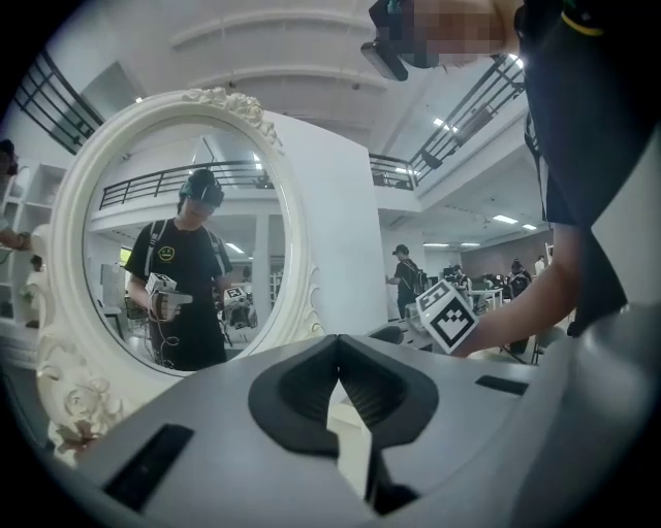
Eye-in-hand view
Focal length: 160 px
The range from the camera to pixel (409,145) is 329 cm.
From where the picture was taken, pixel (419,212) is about 299 cm away.
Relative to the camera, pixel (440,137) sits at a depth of 219 cm.
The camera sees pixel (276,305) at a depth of 40 cm.
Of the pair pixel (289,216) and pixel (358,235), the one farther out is pixel (358,235).
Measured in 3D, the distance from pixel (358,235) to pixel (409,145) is 427 cm.
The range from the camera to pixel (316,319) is 46 cm.
